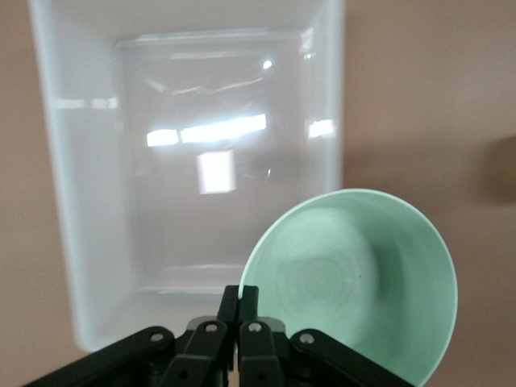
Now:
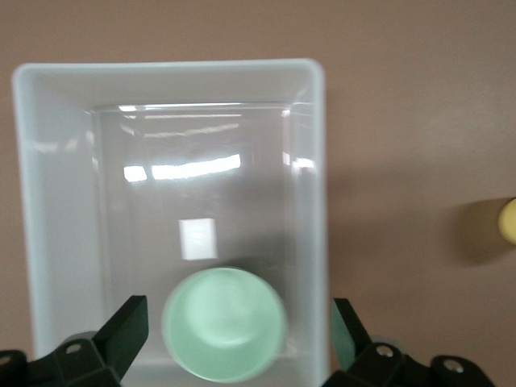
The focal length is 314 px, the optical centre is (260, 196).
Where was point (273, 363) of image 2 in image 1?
hidden
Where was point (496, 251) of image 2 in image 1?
out of view
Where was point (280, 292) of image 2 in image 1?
hidden
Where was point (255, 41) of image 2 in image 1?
out of view
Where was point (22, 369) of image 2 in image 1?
on the gripper
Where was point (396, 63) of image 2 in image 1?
out of view
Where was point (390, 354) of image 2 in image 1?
on the gripper
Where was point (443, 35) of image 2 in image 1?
out of view
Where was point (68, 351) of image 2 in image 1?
on the gripper
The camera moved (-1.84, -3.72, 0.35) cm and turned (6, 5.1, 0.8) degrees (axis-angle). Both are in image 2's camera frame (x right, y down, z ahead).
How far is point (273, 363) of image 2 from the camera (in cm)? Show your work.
In image 1: hidden, so can't triangulate
Estimated depth ~ 36.3 cm
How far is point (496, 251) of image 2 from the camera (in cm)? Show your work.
In image 1: out of view, so can't triangulate
Estimated depth ~ 36.7 cm
